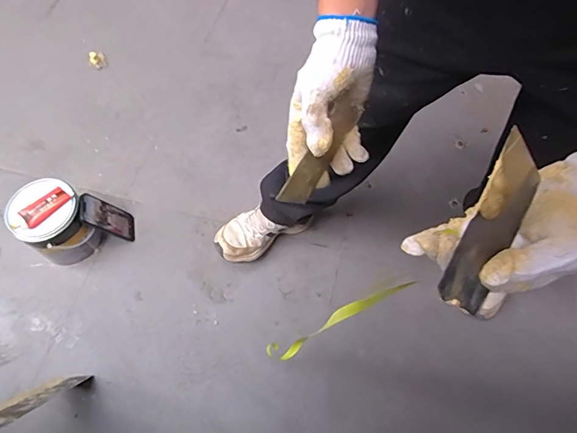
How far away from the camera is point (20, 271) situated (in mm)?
1005

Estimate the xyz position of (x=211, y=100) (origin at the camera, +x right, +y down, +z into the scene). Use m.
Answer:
(-0.233, -0.352, 1.269)

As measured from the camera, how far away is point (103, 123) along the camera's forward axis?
3.961 feet

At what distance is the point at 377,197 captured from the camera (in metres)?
1.16

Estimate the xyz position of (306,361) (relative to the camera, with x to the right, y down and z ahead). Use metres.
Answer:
(0.041, 0.332, 0.954)

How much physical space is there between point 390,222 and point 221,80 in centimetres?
68.1

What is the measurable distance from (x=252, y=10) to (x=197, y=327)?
1.07 m

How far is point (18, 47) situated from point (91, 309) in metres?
0.88

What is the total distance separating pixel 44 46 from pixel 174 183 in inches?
25.65

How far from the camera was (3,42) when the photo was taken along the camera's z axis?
1282 mm

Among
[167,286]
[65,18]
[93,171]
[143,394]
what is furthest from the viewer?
[65,18]

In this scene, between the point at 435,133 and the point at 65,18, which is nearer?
the point at 435,133

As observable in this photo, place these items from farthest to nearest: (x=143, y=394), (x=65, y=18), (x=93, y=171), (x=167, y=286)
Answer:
(x=65, y=18) → (x=93, y=171) → (x=167, y=286) → (x=143, y=394)

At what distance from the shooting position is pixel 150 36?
1372 millimetres

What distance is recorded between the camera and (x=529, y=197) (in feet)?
1.12

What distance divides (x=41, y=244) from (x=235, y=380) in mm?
515

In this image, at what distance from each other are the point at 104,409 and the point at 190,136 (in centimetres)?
72.1

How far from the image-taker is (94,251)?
40.89 inches

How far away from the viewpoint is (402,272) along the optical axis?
101.7 cm

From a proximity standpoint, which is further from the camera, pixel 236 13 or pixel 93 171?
pixel 236 13

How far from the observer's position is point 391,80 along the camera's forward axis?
62.3 centimetres

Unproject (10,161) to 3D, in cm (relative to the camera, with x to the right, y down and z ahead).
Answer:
(-76.0, -15.1, 113.8)

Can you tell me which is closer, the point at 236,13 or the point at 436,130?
the point at 436,130
